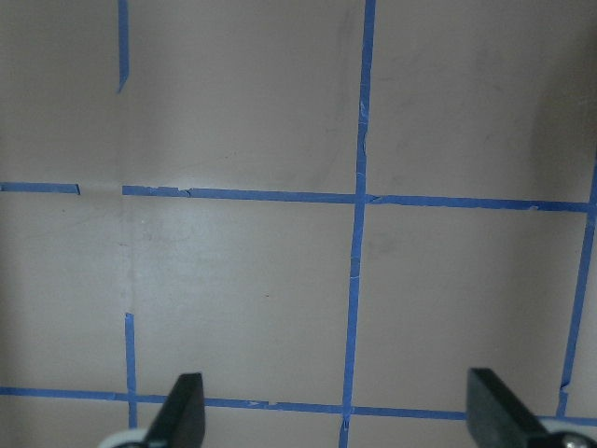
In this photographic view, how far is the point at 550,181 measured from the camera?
1.444ft

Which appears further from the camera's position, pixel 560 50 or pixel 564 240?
pixel 564 240

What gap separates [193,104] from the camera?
0.441m

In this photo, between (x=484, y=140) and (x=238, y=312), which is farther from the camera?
(x=238, y=312)

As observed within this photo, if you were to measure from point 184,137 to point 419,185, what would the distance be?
247 millimetres

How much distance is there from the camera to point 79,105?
1.460 ft

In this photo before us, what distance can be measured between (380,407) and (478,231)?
22.4 cm

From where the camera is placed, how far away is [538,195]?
443 millimetres

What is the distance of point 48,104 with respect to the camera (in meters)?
0.446

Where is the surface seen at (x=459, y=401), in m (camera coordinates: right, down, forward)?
(0.178, 0.200, 0.487)

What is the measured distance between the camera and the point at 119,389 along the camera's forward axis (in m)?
0.501

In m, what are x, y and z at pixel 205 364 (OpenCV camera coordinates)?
(-0.107, 0.159, 0.491)

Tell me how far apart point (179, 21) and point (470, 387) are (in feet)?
1.377

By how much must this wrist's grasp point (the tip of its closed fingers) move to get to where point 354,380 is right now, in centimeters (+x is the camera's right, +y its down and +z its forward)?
(4.9, 11.8, 32.7)

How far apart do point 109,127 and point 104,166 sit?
0.041 m

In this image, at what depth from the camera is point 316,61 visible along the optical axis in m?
0.429

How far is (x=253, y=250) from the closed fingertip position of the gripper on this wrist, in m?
0.313

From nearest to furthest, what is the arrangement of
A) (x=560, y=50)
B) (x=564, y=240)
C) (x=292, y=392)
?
(x=560, y=50)
(x=564, y=240)
(x=292, y=392)

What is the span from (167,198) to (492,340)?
0.383 m

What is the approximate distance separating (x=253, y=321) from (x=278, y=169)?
0.556ft

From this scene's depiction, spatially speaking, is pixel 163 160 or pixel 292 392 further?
pixel 292 392

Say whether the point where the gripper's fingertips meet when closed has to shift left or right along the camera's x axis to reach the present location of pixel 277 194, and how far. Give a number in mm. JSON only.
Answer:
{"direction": "left", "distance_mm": 36}

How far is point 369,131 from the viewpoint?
438mm

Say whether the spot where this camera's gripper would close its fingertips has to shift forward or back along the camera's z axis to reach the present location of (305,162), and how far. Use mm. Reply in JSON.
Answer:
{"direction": "forward", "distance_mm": 287}

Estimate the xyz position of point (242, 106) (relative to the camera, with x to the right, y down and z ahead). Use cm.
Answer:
(-5.8, -11.9, 43.9)

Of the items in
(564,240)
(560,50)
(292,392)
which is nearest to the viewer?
(560,50)

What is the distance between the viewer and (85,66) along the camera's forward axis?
43.8cm
